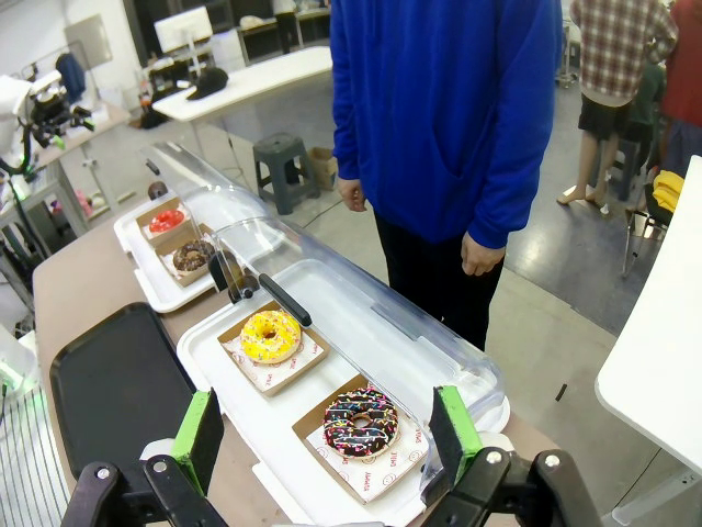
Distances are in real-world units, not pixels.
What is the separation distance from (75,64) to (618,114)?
5.426 metres

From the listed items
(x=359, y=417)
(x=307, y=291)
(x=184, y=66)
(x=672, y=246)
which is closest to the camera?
(x=359, y=417)

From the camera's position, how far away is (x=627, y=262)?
1771 millimetres

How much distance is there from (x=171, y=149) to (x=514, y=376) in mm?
1373

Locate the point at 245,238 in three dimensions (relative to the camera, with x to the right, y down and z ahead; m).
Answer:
(-0.165, -0.050, 0.600)

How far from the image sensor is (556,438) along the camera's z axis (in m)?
1.177

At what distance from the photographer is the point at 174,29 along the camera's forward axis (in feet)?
11.315

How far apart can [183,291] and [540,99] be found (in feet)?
2.370

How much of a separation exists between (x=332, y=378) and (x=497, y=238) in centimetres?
38.8

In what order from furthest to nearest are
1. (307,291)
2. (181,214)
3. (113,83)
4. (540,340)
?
(113,83) → (540,340) → (181,214) → (307,291)

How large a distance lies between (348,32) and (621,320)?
1.651 metres

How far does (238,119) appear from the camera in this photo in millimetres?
4017

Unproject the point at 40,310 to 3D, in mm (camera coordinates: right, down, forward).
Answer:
(-769, 96, 764)

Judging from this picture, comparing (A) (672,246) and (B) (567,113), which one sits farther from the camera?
(B) (567,113)

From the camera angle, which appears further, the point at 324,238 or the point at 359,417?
the point at 324,238

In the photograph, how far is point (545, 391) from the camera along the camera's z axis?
132.7cm

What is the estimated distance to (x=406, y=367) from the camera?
0.429 meters

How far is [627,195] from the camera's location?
2222 millimetres

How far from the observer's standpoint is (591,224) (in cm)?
205.2

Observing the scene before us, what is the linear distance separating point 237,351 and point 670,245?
90.9 centimetres

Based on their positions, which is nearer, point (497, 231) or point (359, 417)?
point (359, 417)

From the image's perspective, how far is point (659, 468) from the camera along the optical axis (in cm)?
92.3

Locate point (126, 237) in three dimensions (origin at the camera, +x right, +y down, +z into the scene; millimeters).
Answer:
(-566, -85, 889)
